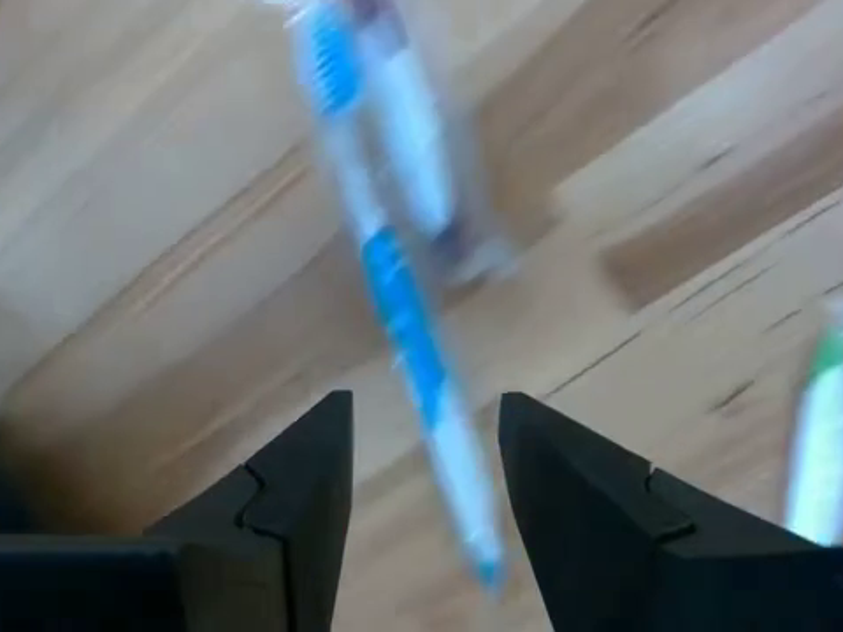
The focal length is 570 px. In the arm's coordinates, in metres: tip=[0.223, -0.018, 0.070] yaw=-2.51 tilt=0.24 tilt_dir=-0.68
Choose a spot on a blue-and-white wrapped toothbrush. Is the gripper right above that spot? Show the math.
Blue-and-white wrapped toothbrush: pixel (394, 301)
Where the gripper would land: (418, 358)
Offset right in the picture ~ -0.007 m
Offset up in the picture ~ 0.018 m
Picture right, in the arm's axes = (cos(yaw), sin(yaw)) = (cos(-2.51), sin(-2.51)) = (-0.807, -0.590)
Picture up, in the arm's axes = (-sin(yaw), cos(yaw)) = (0.590, -0.807)
Move = offset right * picture right + offset up * picture up = -0.007 * (-0.807, -0.590) + 0.018 * (0.590, -0.807) = (0.016, -0.010) m
New position = tip + move = (0.223, -0.018) + (0.016, -0.010) = (0.239, -0.028) m
Length of the move = sqrt(0.016**2 + (-0.010)**2) = 0.019 m
Lined up (within 0.02 m)? 0.019 < 0.02, so yes
